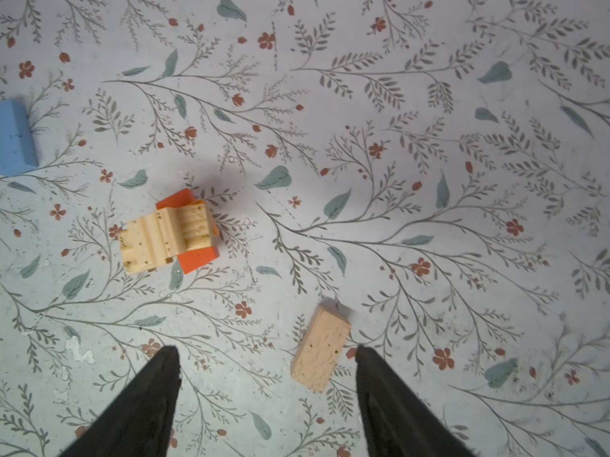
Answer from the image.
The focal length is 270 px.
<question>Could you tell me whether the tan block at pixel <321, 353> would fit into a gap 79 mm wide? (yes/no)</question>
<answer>Yes</answer>
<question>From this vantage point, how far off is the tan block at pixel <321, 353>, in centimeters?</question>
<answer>22.6 cm</answer>
